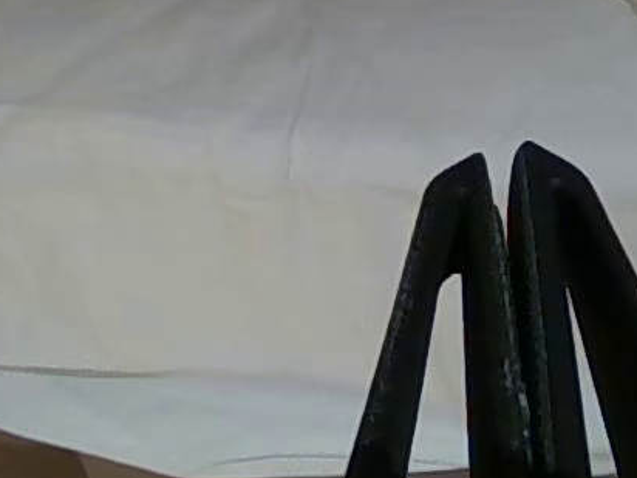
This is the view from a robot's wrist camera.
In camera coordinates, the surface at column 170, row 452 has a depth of 69.5 cm.
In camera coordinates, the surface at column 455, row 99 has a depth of 54.4 cm.
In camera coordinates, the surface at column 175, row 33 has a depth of 59.6 cm.
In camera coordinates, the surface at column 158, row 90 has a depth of 57.5 cm.
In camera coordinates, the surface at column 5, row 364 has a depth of 70.8 cm.
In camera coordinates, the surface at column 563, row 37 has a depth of 55.4 cm.
